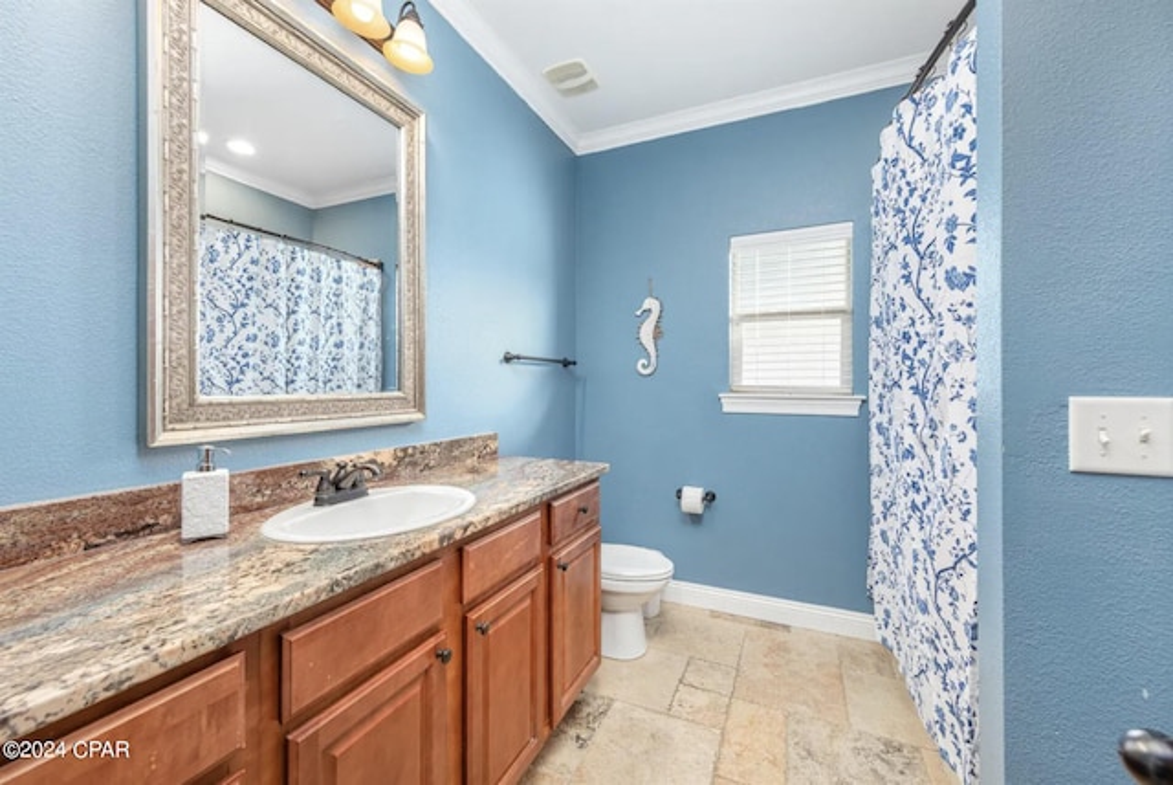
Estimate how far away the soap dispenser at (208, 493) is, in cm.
94.3
